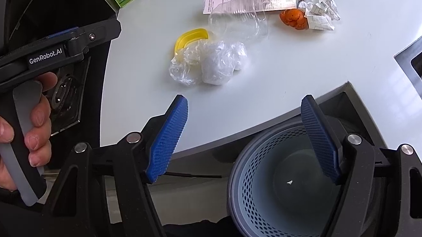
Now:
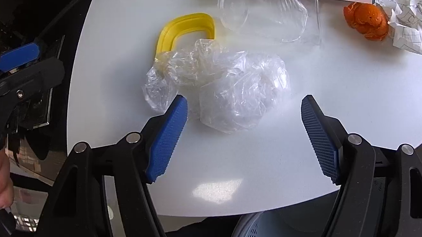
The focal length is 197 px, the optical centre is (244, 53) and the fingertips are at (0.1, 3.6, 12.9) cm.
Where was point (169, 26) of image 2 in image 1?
[181, 38]
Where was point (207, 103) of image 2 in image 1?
[205, 67]
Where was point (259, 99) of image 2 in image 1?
[231, 61]
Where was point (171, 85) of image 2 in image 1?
[185, 66]
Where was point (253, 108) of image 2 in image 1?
[228, 65]
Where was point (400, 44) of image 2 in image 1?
[313, 26]
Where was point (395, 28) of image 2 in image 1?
[307, 17]
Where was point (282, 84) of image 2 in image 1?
[242, 53]
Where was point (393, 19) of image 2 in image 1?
[306, 14]
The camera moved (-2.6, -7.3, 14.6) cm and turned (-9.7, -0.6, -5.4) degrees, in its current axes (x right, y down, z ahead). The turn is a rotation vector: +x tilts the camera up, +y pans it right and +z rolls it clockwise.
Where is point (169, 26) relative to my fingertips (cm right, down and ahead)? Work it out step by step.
In image 1: (181, 38)
Lens distortion: small
With the camera's turn undone = (181, 38) rotated by (9.7, 0.6, 5.4) degrees = (185, -2)
Shift in y = -2 - 26 = -28 px
Pixels from centre = -2 - 53 = -55 px
Depth = (focal length × move down - pixels from centre × move ahead) / shift = (197 × (-7.3) - (-55) × 14.6) / (-28) = (-1438.1 - (-803)) / (-28) = -635.1 / (-28) = 22.7 cm
Right of the camera ≈ -9.2 cm
Down from the camera ≈ -3.2 cm
From the fingertips = (right, down, depth) - fingertips = (-9.2, -3.2, 22.7) - (0.1, 3.6, 12.9) = (-9.3, -6.8, 9.8) cm
Is that point where the fingertips would close? no
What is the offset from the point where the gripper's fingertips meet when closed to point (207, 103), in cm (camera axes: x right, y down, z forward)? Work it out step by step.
In image 1: (205, 67)
Lens distortion: small
With the camera's turn undone = (205, 67) rotated by (9.7, 0.6, 5.4) degrees = (207, 30)
Shift in y = 30 - 103 = -73 px
Pixels from centre = 30 - 53 = -23 px
Depth = (focal length × move down - pixels from centre × move ahead) / shift = (197 × (-7.3) - (-23) × 14.6) / (-73) = (-1438.1 - (-335.8)) / (-73) = -1102.3 / (-73) = 15.1 cm
Right of the camera ≈ -2.9 cm
Down from the camera ≈ 4.0 cm
From the fingertips = (right, down, depth) - fingertips = (-2.9, 4.0, 15.1) - (0.1, 3.6, 12.9) = (-3.0, 0.4, 2.2) cm
Is that point where the fingertips would close? no
